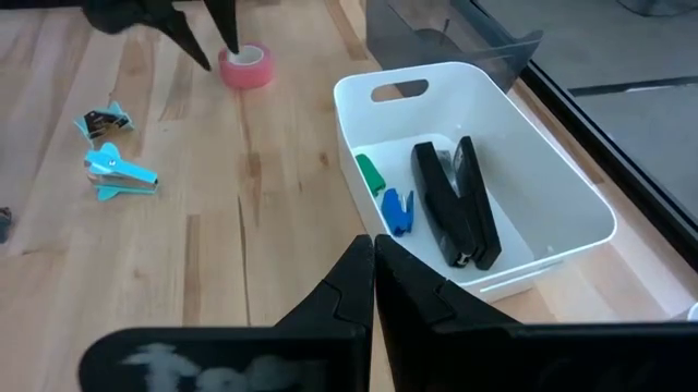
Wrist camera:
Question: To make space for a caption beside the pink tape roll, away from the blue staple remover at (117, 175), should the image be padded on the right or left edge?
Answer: right

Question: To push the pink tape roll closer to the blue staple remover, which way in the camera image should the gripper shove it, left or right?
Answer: left

